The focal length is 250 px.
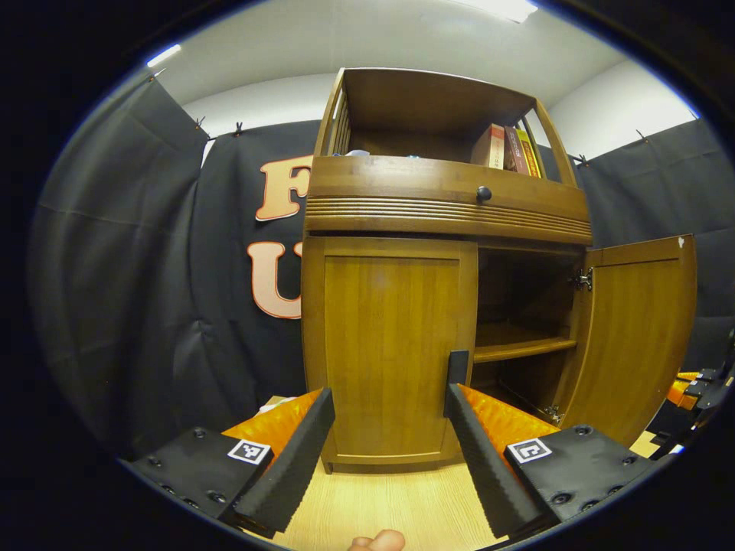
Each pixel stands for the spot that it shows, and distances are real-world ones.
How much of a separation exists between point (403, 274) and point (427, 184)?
0.573 ft

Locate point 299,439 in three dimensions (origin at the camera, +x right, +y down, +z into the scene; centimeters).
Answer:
(-3.4, 8.6, 8.7)

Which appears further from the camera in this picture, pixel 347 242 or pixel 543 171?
pixel 543 171

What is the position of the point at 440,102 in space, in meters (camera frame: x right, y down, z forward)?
(0.221, -0.653, 0.587)

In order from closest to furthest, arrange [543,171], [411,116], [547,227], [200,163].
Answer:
[547,227] < [543,171] < [411,116] < [200,163]

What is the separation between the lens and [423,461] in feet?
1.21

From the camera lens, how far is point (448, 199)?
364 mm

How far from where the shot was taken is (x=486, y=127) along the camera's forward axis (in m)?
0.67

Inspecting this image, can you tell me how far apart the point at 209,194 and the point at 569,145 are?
208.9 cm

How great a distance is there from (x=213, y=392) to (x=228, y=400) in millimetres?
89

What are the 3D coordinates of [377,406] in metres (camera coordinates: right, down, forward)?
(0.012, 0.260, 0.371)

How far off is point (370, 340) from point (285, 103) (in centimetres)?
146.6

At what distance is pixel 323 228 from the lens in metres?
0.36

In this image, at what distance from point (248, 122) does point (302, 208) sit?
0.82 metres

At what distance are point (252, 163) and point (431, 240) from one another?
995 millimetres

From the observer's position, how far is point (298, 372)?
0.91 metres

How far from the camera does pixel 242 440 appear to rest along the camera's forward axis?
7.4 cm

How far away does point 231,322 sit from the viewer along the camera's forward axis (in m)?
0.92

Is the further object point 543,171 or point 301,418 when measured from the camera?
point 543,171

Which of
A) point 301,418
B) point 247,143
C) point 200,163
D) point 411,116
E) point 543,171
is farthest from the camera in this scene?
point 247,143

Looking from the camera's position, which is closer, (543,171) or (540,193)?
(540,193)

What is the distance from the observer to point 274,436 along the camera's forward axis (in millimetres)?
85

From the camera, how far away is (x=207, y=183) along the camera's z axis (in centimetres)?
85.9
